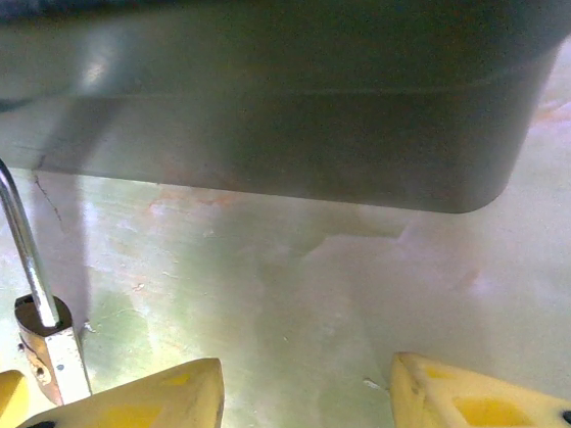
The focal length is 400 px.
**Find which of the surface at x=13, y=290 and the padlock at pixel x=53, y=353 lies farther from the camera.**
surface at x=13, y=290

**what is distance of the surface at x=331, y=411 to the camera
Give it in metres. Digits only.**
0.100

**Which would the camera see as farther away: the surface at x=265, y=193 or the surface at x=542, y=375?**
surface at x=265, y=193

